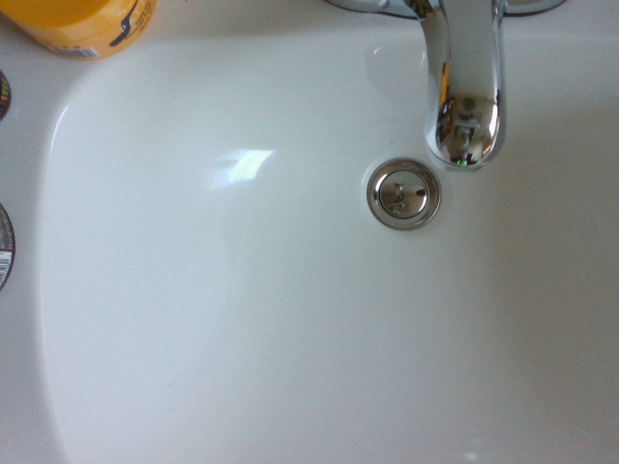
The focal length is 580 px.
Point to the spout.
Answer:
[465, 87]

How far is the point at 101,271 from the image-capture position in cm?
32.8

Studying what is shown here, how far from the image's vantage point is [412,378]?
349 millimetres

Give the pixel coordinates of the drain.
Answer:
[404, 192]

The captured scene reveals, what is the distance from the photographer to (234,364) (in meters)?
0.353

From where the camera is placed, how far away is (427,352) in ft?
1.147

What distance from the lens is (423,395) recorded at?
1.143 feet

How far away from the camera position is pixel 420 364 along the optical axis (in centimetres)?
34.9
